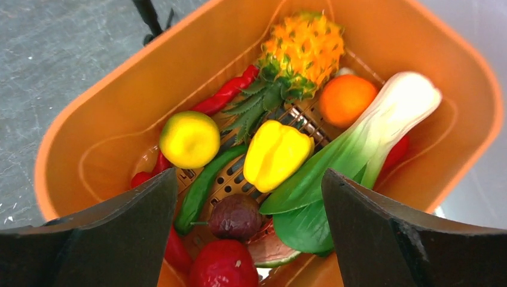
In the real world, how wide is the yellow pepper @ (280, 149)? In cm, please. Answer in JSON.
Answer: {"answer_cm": 8.7}
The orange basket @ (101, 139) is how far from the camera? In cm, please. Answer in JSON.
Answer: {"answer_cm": 26.2}
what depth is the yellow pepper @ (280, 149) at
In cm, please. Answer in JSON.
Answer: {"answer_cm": 29.8}
